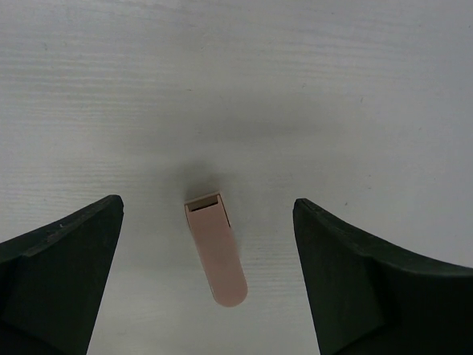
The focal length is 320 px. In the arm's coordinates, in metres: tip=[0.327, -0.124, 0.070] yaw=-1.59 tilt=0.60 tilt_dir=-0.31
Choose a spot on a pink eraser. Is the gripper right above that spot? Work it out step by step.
Pink eraser: pixel (205, 212)
Where the gripper would land: (193, 168)
Gap right in the picture ~ 0.004 m
Gap up in the picture ~ -0.020 m
Picture right, in the arm's axes = (cos(yaw), sin(yaw)) = (cos(-1.59), sin(-1.59)) = (-0.019, -1.000)
Picture up, in the arm's axes = (-sin(yaw), cos(yaw)) = (1.000, -0.019)
Move = gap right * picture right + gap up * picture up = 0.004 * (-0.019, -1.000) + (-0.020) * (1.000, -0.019) = (-0.020, -0.004) m
New position = tip + move = (0.327, -0.124) + (-0.020, -0.004) = (0.307, -0.128) m
Length of the move = sqrt((-0.020)**2 + (-0.004)**2) = 0.02040 m
Lined up (within 0.02 m)? 0.02040 >= 0.02, so no
